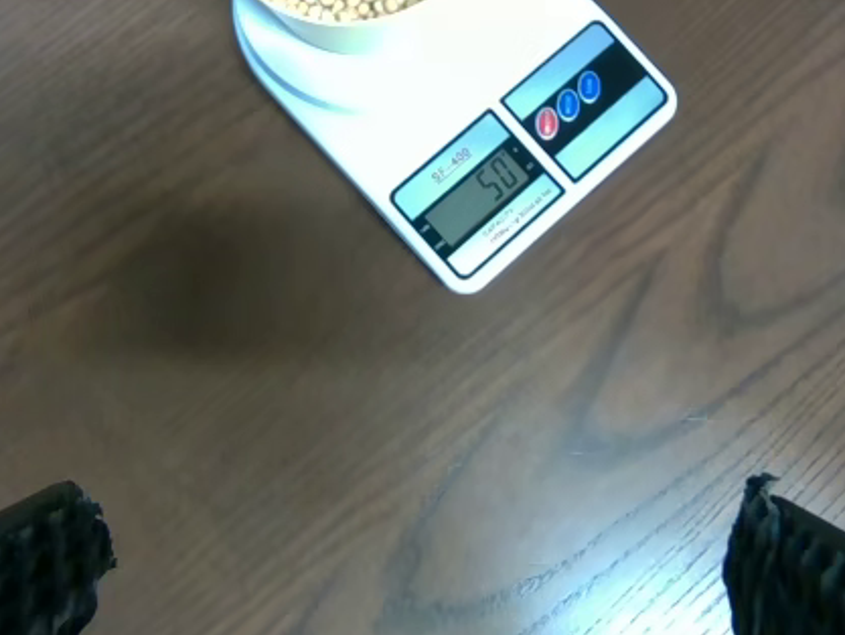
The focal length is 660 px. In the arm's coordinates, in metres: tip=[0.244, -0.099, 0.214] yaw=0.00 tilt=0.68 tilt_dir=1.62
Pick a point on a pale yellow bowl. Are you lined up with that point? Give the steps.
Pale yellow bowl: at (345, 37)
Going straight down, the gripper lands at: (436, 474)
Error right in the image ≈ -0.039 m
Error up in the image ≈ 0.182 m
Image right, in the arm's axes = (cos(yaw), sin(yaw)) = (cos(0.00), sin(0.00)) = (1.000, 0.000)
Image up, in the arm's axes = (-sin(yaw), cos(yaw)) = (0.000, 1.000)
Move = error right × image right + error up × image up = -0.039 × (1.000, 0.000) + 0.182 × (0.000, 1.000) = (-0.039, 0.182) m
New position = tip + move = (0.244, -0.099) + (-0.039, 0.182) = (0.205, 0.083) m
Length of the move = √((-0.039)² + 0.182²) = 0.186 m
Lined up (within 0.02 m)? 0.186 ≥ 0.02, so no
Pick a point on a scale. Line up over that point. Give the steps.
Scale: at (481, 118)
Going straight down, the gripper lands at: (436, 474)
Error right in the image ≈ 0.021 m
Error up in the image ≈ 0.169 m
Image right, in the arm's axes = (cos(yaw), sin(yaw)) = (cos(0.00), sin(0.00)) = (1.000, 0.000)
Image up, in the arm's axes = (-sin(yaw), cos(yaw)) = (0.000, 1.000)
Move = error right × image right + error up × image up = 0.021 × (1.000, 0.000) + 0.169 × (0.000, 1.000) = (0.021, 0.169) m
New position = tip + move = (0.244, -0.099) + (0.021, 0.169) = (0.265, 0.070) m
Length of the move = √(0.021² + 0.169²) = 0.170 m
Lined up before moving (within 0.02 m)? 0.170 ≥ 0.02, so no
